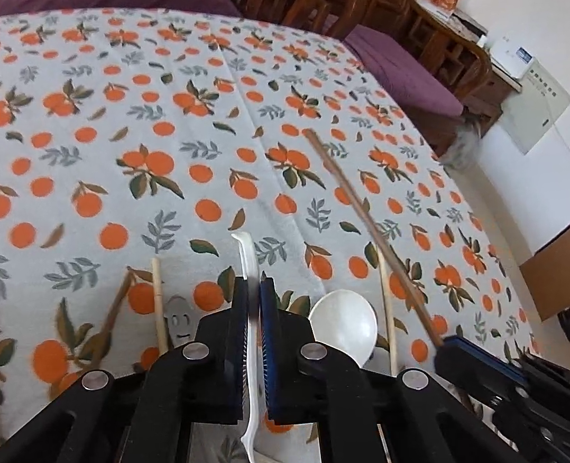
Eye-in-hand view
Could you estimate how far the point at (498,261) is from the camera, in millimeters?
378 mm
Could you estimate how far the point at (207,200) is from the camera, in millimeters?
254 mm
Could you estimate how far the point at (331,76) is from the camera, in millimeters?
473 mm
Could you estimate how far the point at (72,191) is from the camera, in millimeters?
208 mm
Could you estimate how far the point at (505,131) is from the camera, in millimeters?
1407 mm
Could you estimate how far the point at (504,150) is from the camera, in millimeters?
1430 mm
